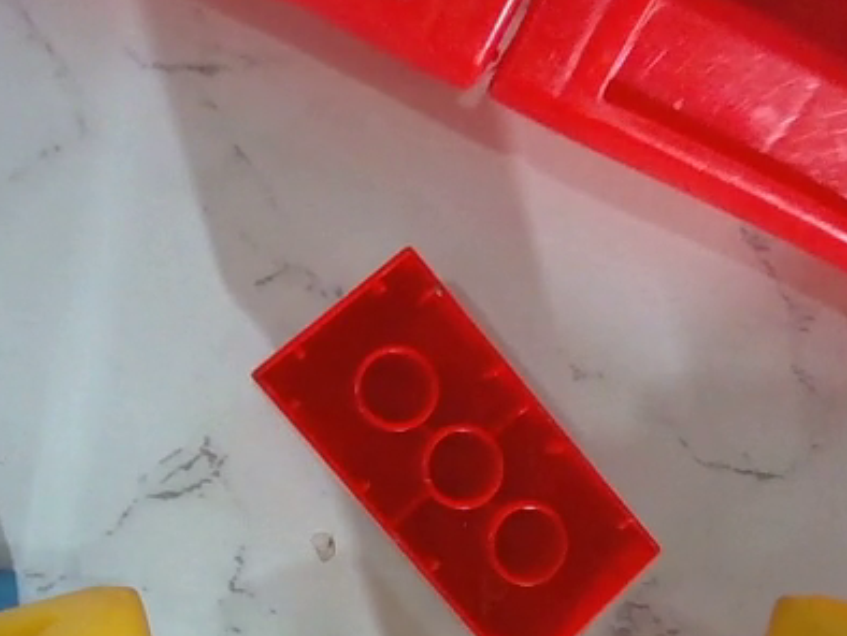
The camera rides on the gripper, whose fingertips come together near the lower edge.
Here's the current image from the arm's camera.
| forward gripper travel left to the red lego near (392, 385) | 4.4 cm |
